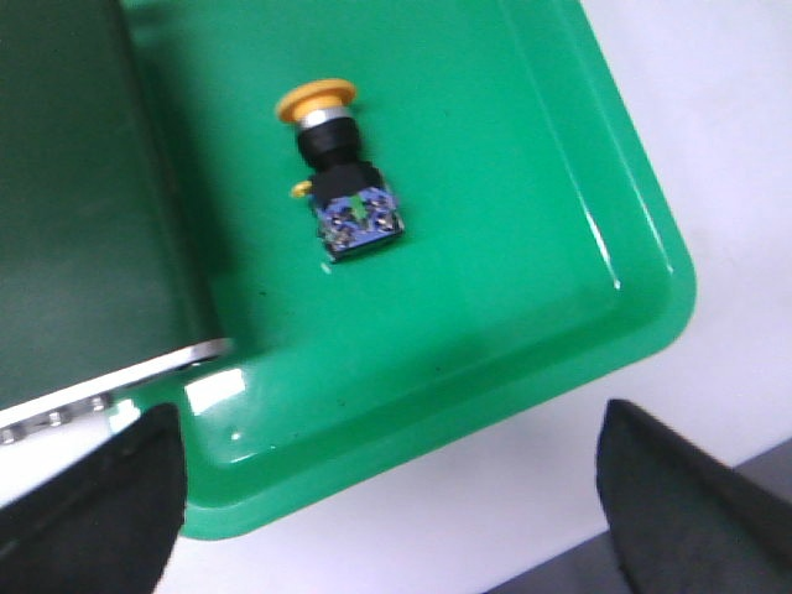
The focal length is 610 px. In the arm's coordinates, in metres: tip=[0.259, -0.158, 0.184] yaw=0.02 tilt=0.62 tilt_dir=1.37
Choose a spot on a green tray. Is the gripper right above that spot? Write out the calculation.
Green tray: at (537, 275)
Spot straight below the gripper: (354, 442)
Error right in the image ~ 0.095 m
Error up in the image ~ 0.079 m
Image right, in the arm's axes = (cos(yaw), sin(yaw)) = (cos(0.02), sin(0.02)) = (1.000, 0.020)
Image up, in the arm's axes = (-sin(yaw), cos(yaw)) = (-0.020, 1.000)
Move = error right * image right + error up * image up = 0.095 * (1.000, 0.020) + 0.079 * (-0.020, 1.000) = (0.093, 0.081) m
Target = tip + move = (0.259, -0.158) + (0.093, 0.081) = (0.352, -0.077) m
Distance to move = sqrt(0.093**2 + 0.081**2) = 0.123 m
Lined up (within 0.02 m)? 0.123 >= 0.02, so no
